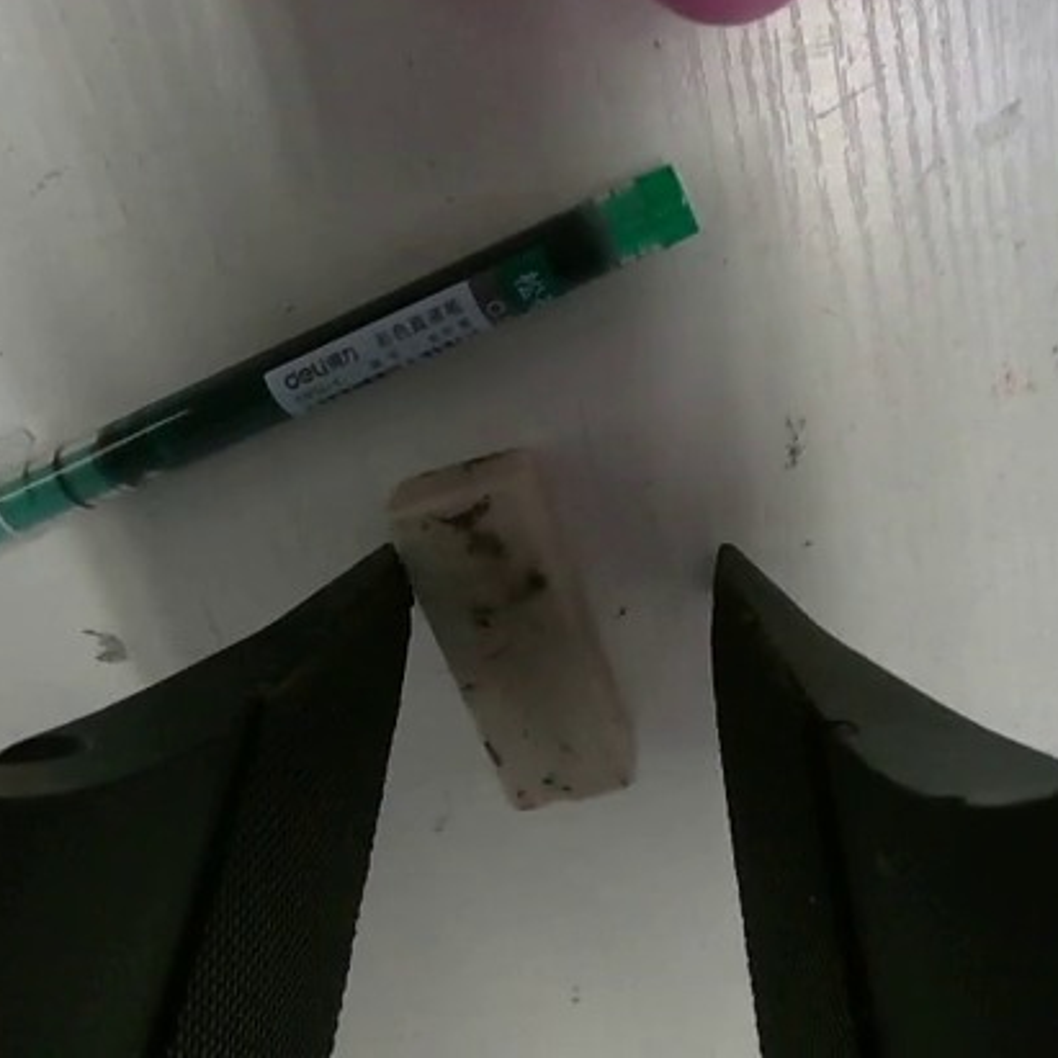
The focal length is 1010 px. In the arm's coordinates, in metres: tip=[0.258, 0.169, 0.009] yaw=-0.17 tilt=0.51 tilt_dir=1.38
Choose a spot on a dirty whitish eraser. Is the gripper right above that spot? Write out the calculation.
Dirty whitish eraser: at (518, 642)
Where the gripper would land: (558, 567)
Gap right in the picture ≈ -0.005 m
Gap up in the picture ≈ -0.006 m
Picture right, in the arm's axes = (cos(yaw), sin(yaw)) = (cos(-0.17), sin(-0.17)) = (0.986, -0.169)
Picture up, in the arm's axes = (-sin(yaw), cos(yaw)) = (0.169, 0.986)
Move = gap right × picture right + gap up × picture up = -0.005 × (0.986, -0.169) + (-0.006) × (0.169, 0.986) = (-0.006, -0.005) m
Target = tip + move = (0.258, 0.169) + (-0.006, -0.005) = (0.252, 0.164) m
Distance to move = √((-0.006)² + (-0.005)²) = 0.008 m
Lined up (within 0.02 m)? 0.008 < 0.02, so yes
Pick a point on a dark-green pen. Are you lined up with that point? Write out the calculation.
Dark-green pen: at (292, 377)
Where the gripper would land: (558, 567)
Gap right in the picture ≈ -0.034 m
Gap up in the picture ≈ 0.032 m
Picture right, in the arm's axes = (cos(yaw), sin(yaw)) = (cos(-0.17), sin(-0.17)) = (0.986, -0.169)
Picture up, in the arm's axes = (-sin(yaw), cos(yaw)) = (0.169, 0.986)
Move = gap right × picture right + gap up × picture up = -0.034 × (0.986, -0.169) + 0.032 × (0.169, 0.986) = (-0.028, 0.037) m
Target = tip + move = (0.258, 0.169) + (-0.028, 0.037) = (0.230, 0.206) m
Distance to move = √((-0.028)² + 0.037²) = 0.046 m
Lined up (within 0.02 m)? 0.046 ≥ 0.02, so no
